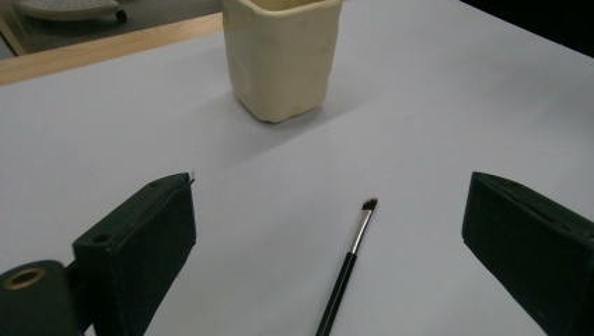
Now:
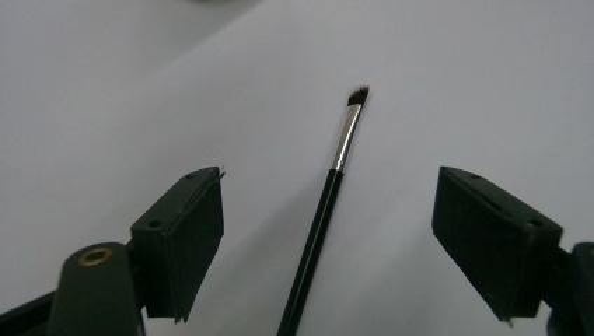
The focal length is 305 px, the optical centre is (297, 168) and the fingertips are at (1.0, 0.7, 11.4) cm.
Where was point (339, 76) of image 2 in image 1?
[357, 189]
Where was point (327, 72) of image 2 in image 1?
[349, 185]
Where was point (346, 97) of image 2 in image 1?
[361, 204]
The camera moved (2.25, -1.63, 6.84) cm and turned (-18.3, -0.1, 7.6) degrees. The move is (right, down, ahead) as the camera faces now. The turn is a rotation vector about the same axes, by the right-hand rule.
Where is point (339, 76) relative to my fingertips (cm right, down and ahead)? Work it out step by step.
In image 1: (357, 189)
Lens distortion: small
Without the rotation = (357, 189) rotated by (18.3, 0.1, -7.6) degrees = (355, 82)
Parallax in x = 355 - 339 = 16 px
Pixels from centre = 355 - 297 = 58 px
Depth = (focal length · move right - pixels from centre · move ahead) / parallax = (305 · 2.25 - 58 · 6.84) / 16 = (686.25 - 396.72) / 16 = 289.53 / 16 = 18.1 cm
Right of the camera = (x - centre x) · depth / focal length = (339 - 297) · 18.1 / 305 = 2.5 cm
Down from the camera = (y - centre y) · depth / focal length = (76 - 168) · 18.1 / 305 = -5.5 cm
From the fingertips = (right, down, depth) - fingertips = (2.5, -5.5, 18.1) - (1.0, 0.7, 11.4) = (1.5, -6.2, 6.7) cm
If I closed now, would that point be between the fingertips? no
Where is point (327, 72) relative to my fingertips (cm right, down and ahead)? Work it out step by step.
In image 1: (349, 185)
Lens distortion: small
Without the rotation = (349, 185) rotated by (18.3, 0.1, -7.6) degrees = (347, 78)
Parallax in x = 347 - 327 = 20 px
Pixels from centre = 347 - 297 = 50 px
Depth = (focal length · move right - pixels from centre · move ahead) / parallax = (305 · 2.25 - 50 · 6.84) / 20 = (686.25 - 342) / 20 = 344.25 / 20 = 17.2 cm
Right of the camera = (x - centre x) · depth / focal length = (327 - 297) · 17.2 / 305 = 1.7 cm
Down from the camera = (y - centre y) · depth / focal length = (72 - 168) · 17.2 / 305 = -5.4 cm
From the fingertips = (right, down, depth) - fingertips = (1.7, -5.4, 17.2) - (1.0, 0.7, 11.4) = (0.7, -6.1, 5.8) cm
If I closed now, would that point be between the fingertips? no
